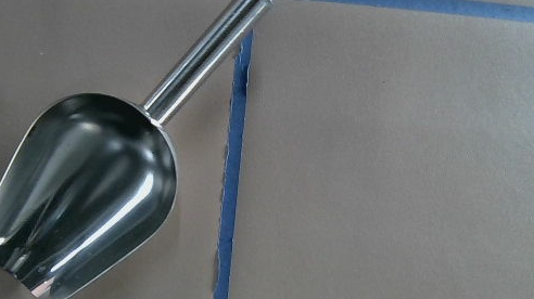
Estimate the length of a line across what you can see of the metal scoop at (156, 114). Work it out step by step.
Real size ≈ 23.3 cm
Edge pixels: (3, 267), (270, 1)
Size in the image = √((270 - 3)² + (267 - 1)²) = 377 px
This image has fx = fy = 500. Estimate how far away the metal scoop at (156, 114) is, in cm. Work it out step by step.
Depth = focal length · real size / size in the image = 500 · 23.3 / 377 = 30.9 cm
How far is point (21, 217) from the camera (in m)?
0.313
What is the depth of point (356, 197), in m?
0.341
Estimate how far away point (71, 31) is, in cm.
33.0
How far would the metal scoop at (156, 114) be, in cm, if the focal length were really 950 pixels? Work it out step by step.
Depth = focal length · real size / size in the image = 950 · 23.3 / 377 = 58.7 cm
